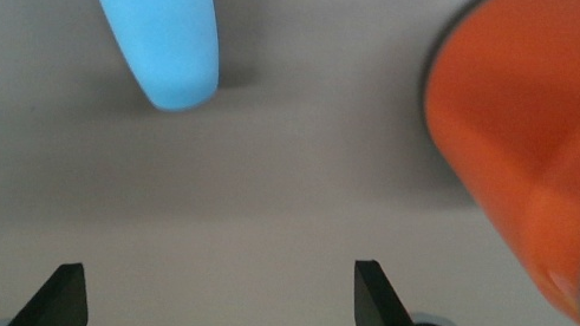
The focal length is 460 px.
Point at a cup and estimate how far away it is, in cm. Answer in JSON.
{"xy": [160, 23], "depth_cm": 30.3}
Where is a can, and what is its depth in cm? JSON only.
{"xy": [530, 161], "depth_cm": 23.0}
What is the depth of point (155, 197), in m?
0.42
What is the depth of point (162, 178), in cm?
41.3
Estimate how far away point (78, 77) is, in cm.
37.2
